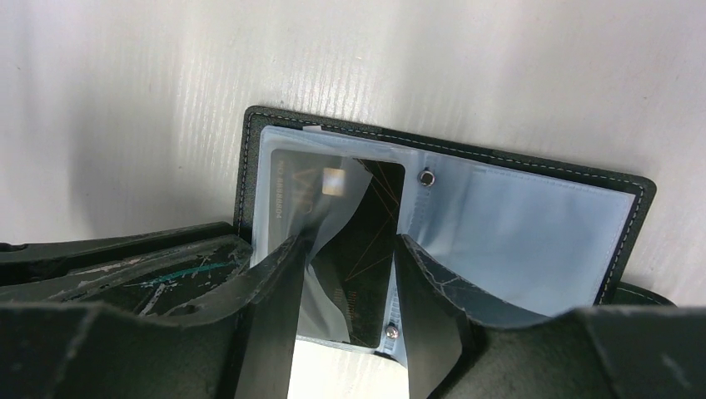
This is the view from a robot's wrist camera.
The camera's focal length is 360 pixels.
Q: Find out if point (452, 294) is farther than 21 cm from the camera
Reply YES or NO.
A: NO
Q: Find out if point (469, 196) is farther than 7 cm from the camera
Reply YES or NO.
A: YES
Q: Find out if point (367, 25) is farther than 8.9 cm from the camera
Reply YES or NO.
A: YES
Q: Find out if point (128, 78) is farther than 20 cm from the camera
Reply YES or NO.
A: NO
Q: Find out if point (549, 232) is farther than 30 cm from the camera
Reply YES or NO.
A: NO
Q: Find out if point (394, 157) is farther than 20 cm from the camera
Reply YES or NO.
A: NO
